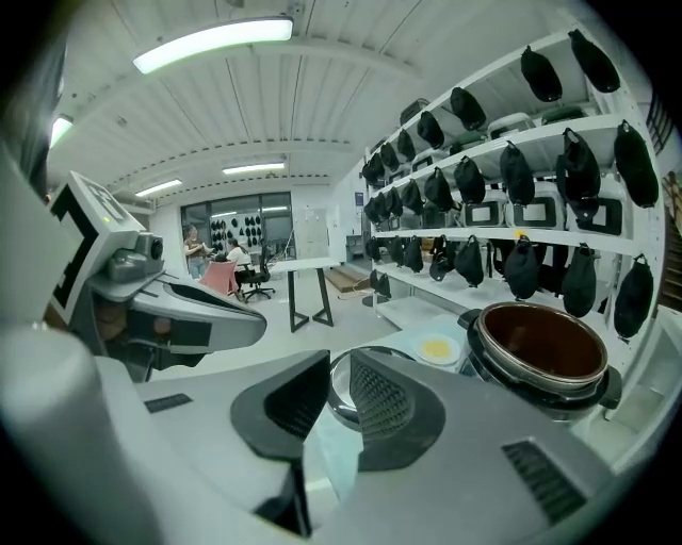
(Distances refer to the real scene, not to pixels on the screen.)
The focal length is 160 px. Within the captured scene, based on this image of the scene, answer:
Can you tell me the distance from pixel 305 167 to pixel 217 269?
10.836 ft

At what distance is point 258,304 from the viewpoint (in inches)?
101.73

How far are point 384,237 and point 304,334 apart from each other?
1.351m

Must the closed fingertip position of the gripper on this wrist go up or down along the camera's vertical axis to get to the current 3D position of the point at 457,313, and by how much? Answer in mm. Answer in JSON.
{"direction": "down", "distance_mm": 381}

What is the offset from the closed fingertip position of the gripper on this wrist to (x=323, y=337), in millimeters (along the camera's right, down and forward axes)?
(-157, 649, 1524)

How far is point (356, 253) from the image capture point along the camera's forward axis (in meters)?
4.918

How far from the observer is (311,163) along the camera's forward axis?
3534 millimetres

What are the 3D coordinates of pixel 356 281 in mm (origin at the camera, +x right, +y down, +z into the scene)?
(346, 195, 3173)

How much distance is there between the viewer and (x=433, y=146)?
79.0 cm

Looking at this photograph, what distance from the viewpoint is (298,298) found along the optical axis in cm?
273.9

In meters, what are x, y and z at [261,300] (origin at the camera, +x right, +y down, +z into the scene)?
(-1.414, 0.531, 2.763)

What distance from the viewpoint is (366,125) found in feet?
7.027

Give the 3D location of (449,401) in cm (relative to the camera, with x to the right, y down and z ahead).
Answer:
(4.3, 5.0, 4.5)

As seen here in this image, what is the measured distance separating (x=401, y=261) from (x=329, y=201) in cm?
395.4

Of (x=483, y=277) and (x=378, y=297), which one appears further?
(x=378, y=297)

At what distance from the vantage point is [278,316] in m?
2.136

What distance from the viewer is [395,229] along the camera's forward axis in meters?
1.542

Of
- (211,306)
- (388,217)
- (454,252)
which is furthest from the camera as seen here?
(388,217)

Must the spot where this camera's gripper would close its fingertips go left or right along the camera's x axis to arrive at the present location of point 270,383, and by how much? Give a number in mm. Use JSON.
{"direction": "left", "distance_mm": 24}

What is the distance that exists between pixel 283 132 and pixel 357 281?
3045 millimetres

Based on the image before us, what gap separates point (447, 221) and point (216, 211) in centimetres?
555.1

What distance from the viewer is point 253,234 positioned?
4444 millimetres

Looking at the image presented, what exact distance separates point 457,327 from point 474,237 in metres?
0.483

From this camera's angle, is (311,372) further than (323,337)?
No

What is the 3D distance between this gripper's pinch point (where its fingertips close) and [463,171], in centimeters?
94.1

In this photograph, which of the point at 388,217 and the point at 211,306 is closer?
the point at 211,306

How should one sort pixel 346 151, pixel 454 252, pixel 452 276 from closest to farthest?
1. pixel 454 252
2. pixel 452 276
3. pixel 346 151
